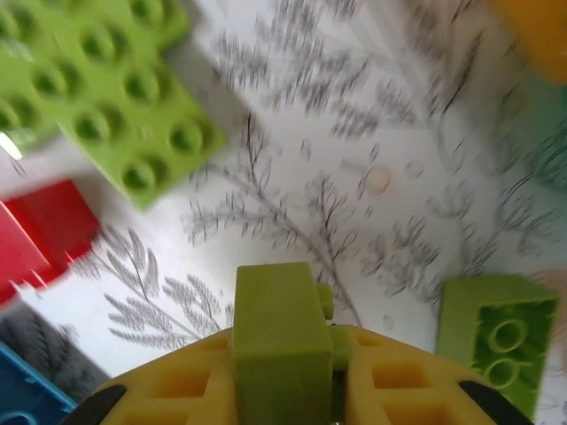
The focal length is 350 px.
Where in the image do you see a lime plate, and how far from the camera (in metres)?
(115, 97), 0.088 metres

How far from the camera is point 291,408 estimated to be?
7.1 centimetres

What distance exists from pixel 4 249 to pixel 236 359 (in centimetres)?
6.4

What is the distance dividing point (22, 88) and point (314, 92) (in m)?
0.083

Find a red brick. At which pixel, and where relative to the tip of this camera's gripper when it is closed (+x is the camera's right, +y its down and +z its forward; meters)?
(40, 230), offset (-0.063, -0.031, -0.007)

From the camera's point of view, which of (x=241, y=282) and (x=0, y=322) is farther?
(x=0, y=322)

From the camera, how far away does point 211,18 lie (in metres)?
0.102

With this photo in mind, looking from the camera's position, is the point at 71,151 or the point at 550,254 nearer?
the point at 71,151

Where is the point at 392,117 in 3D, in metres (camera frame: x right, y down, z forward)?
(0.036, -0.032, 0.117)

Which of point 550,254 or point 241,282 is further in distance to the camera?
point 550,254

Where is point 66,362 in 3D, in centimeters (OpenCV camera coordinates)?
(-8.1, 5.5, 12.6)

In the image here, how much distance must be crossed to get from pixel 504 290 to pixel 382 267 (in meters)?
0.044

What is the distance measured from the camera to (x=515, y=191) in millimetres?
131

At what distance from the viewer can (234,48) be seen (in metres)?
0.105

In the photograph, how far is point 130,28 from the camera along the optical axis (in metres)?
0.091

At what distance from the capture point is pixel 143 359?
0.424ft

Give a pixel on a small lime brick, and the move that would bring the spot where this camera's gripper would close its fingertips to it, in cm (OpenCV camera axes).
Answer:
(279, 336), offset (-0.3, -1.0, -2.2)

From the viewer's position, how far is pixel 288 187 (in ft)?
0.390

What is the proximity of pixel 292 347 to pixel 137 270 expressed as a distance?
0.244 feet

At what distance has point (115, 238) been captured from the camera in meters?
0.116
